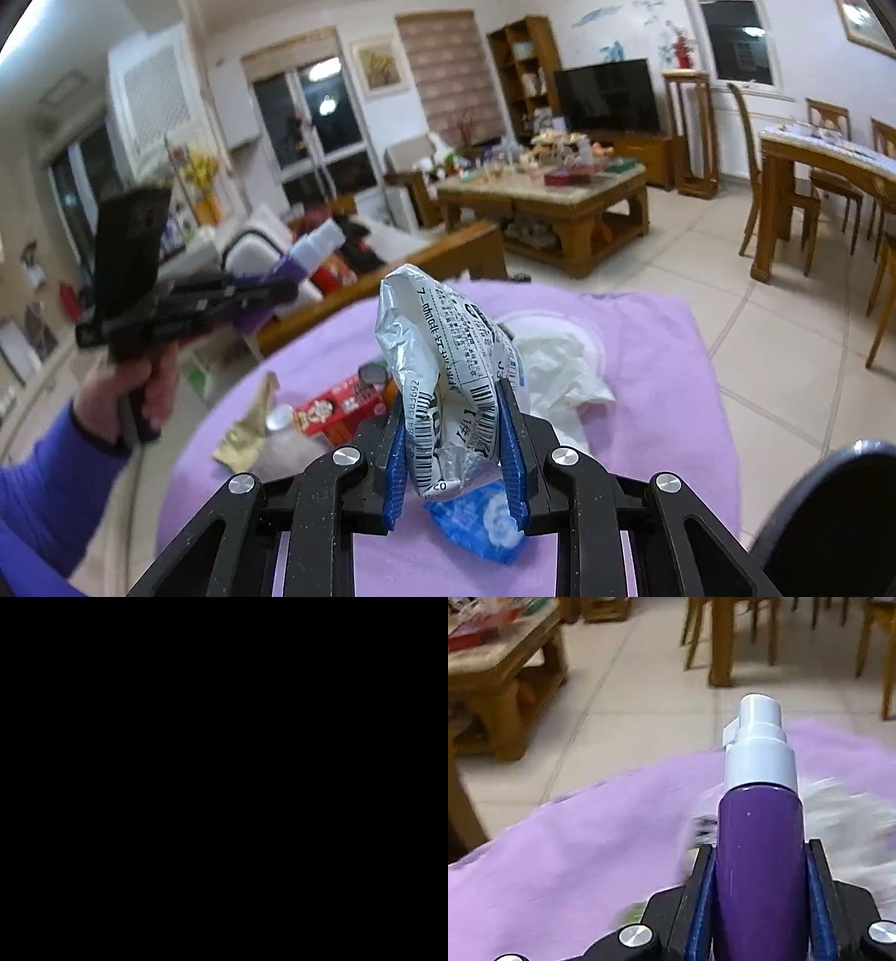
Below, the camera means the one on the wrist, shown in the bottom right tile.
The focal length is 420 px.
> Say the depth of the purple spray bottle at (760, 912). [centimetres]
I'd say 9.2 centimetres.
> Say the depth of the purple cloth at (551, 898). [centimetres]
I'd say 29.8 centimetres.
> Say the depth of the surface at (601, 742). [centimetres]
I'd say 178.7 centimetres.
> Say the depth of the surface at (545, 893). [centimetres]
I'd say 30.1 centimetres.
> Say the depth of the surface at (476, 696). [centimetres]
I'd say 152.4 centimetres.
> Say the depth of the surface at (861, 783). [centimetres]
I'd say 37.0 centimetres.
